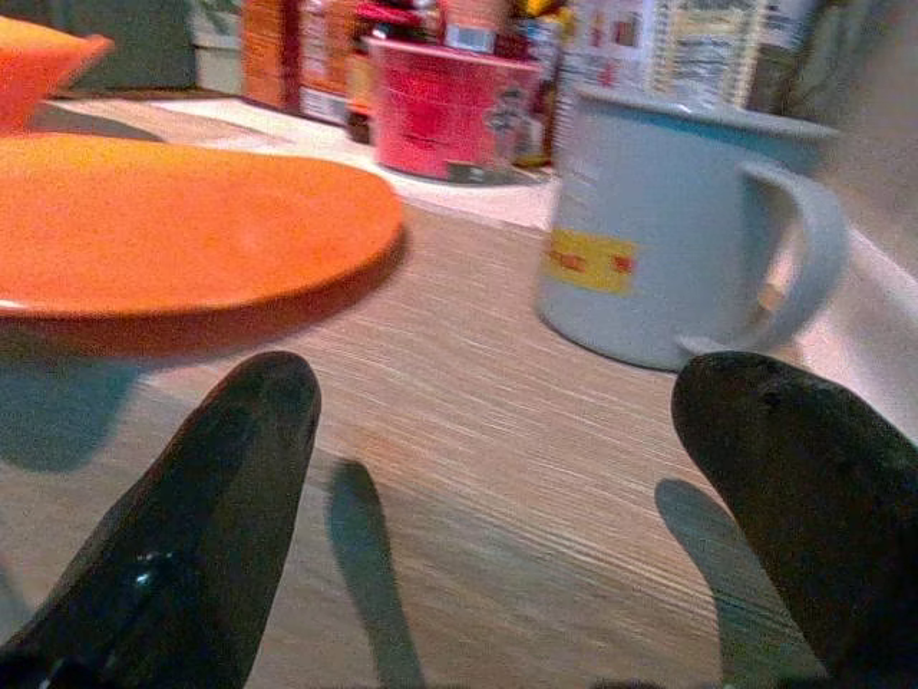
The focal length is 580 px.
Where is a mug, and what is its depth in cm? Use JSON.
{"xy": [674, 231], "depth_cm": 17.1}
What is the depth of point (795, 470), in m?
0.074
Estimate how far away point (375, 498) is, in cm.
13.2
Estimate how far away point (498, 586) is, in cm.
12.6
